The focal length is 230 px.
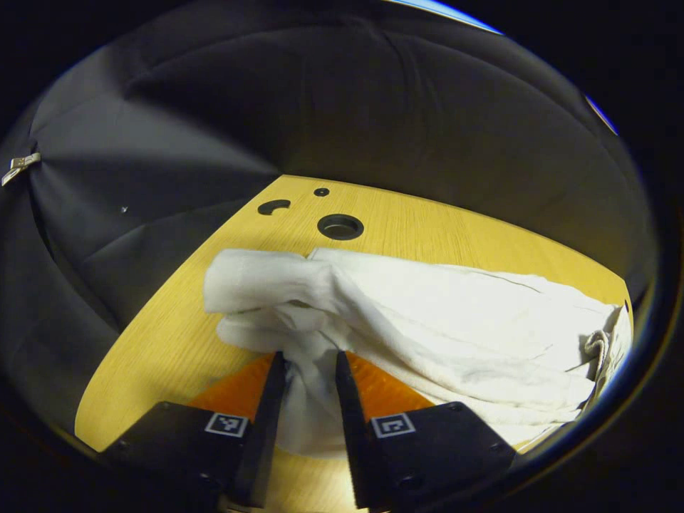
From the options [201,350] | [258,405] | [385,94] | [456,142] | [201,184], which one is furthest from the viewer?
[201,184]

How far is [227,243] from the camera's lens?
23.4 centimetres

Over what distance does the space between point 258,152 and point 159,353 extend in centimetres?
34.4

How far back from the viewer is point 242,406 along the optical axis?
0.218ft

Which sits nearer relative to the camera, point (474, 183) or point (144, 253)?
point (474, 183)

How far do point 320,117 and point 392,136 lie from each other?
9.6 centimetres

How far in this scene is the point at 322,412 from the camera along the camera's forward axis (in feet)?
0.345

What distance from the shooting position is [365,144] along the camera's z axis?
0.275 m

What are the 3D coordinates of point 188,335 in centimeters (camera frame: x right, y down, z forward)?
(-11.9, 7.2, 14.0)

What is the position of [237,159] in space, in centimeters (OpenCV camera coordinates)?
(-16.9, -18.8, 32.3)

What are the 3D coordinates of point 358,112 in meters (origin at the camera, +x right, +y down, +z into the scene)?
(0.027, -0.198, 0.226)

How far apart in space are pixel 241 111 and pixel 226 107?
0.083ft

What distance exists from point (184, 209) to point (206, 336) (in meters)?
0.320

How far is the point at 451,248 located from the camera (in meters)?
0.258

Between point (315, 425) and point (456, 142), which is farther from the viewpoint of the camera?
point (456, 142)

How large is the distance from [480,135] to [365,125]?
0.148 m

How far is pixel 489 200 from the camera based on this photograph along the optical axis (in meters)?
0.295

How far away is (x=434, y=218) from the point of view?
1.001 feet

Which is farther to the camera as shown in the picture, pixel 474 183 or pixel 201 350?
pixel 474 183

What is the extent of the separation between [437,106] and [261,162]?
0.289m

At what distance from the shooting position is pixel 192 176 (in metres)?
0.307

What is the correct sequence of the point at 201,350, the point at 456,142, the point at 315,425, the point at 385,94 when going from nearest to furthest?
the point at 315,425
the point at 201,350
the point at 385,94
the point at 456,142

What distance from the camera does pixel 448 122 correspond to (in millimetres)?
206
